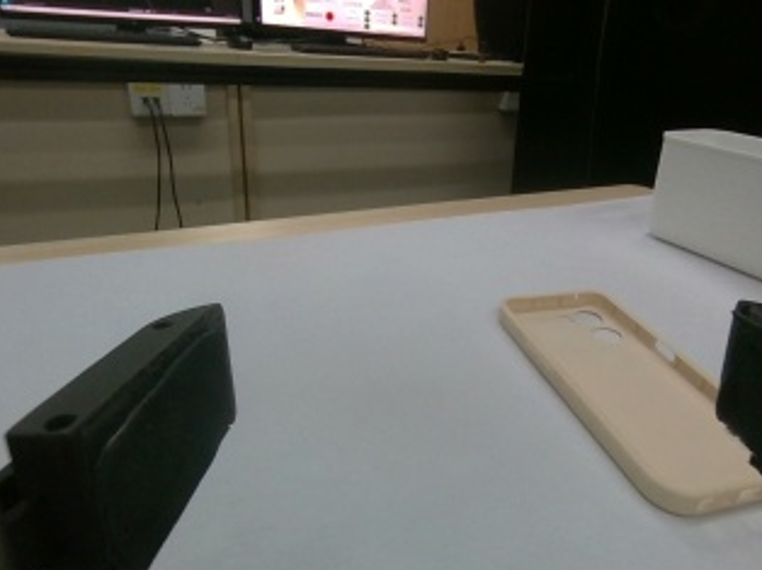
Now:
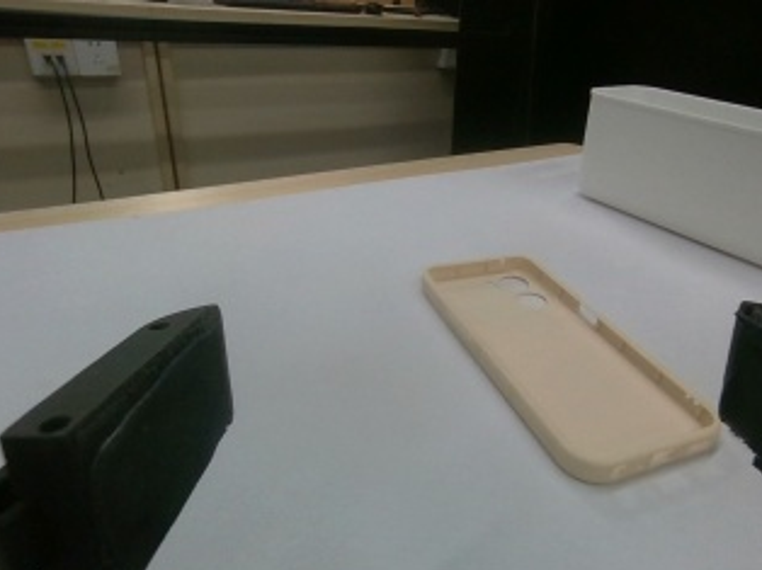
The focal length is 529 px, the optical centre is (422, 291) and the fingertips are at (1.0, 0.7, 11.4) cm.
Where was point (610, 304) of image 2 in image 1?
[688, 342]
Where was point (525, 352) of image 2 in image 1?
[603, 384]
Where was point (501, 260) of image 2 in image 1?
[575, 295]
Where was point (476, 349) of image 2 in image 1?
[555, 379]
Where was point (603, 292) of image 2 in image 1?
[679, 330]
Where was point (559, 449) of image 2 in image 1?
[642, 478]
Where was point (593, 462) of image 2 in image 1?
[678, 492]
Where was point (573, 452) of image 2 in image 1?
[657, 481]
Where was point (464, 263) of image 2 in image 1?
[540, 296]
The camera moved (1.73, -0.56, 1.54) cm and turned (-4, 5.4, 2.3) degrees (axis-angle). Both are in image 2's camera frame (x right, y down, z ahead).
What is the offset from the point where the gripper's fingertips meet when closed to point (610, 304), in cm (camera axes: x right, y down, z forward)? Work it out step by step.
Same point in image 1: (688, 342)
Lens distortion: small
With the camera's turn undone = (688, 342) rotated by (4, -5.4, -2.3) degrees = (628, 294)
Shift in x = 628 - 610 = 18 px
Pixels from centre = 628 - 422 = 206 px
Depth = (focal length * move right - pixels from centre * move ahead) / shift = (529 * 1.73 - 206 * 1.54) / 18 = (915.17 - 317.24) / 18 = 597.93 / 18 = 33.2 cm
Right of the camera = (x - centre x) * depth / focal length = (610 - 422) * 33.2 / 529 = 11.8 cm
Down from the camera = (y - centre y) * depth / focal length = (304 - 291) * 33.2 / 529 = 0.8 cm
From the fingertips = (right, down, depth) - fingertips = (11.8, 0.8, 33.2) - (1.0, 0.7, 11.4) = (10.8, 0.1, 21.8) cm
If I closed now, would that point be between the fingertips? no
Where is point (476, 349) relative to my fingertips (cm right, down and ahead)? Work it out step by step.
Same point in image 1: (555, 379)
Lens distortion: small
With the camera's turn undone = (555, 379) rotated by (4, -5.4, -2.3) degrees = (505, 336)
Shift in x = 505 - 476 = 29 px
Pixels from centre = 505 - 422 = 83 px
Depth = (focal length * move right - pixels from centre * move ahead) / shift = (529 * 1.73 - 83 * 1.54) / 29 = (915.17 - 127.82) / 29 = 787.35 / 29 = 27.2 cm
Right of the camera = (x - centre x) * depth / focal length = (476 - 422) * 27.2 / 529 = 2.8 cm
Down from the camera = (y - centre y) * depth / focal length = (349 - 291) * 27.2 / 529 = 3.0 cm
From the fingertips = (right, down, depth) - fingertips = (2.8, 3.0, 27.2) - (1.0, 0.7, 11.4) = (1.8, 2.3, 15.8) cm
If I closed now, would that point be between the fingertips? no
